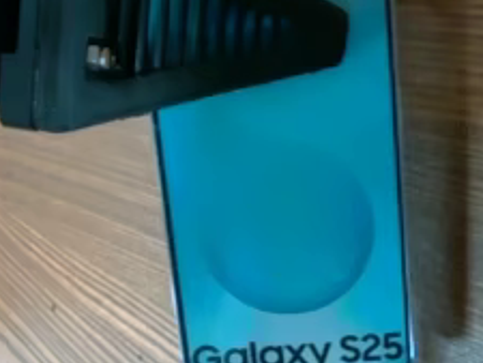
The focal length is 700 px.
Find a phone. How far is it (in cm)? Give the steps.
Location: (280, 153)
Edge pixels: (158, 143), (396, 128)
Size in pixels = √((396 - 158)² + (143 - 128)²) = 238 px
Real size ≈ 6.6 cm
Distance from the camera = focal length × real size / size in pixels = 700 × 6.6 / 238 = 19.4 cm
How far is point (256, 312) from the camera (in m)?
0.194
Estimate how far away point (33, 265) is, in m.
0.454
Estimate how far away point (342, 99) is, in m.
0.190
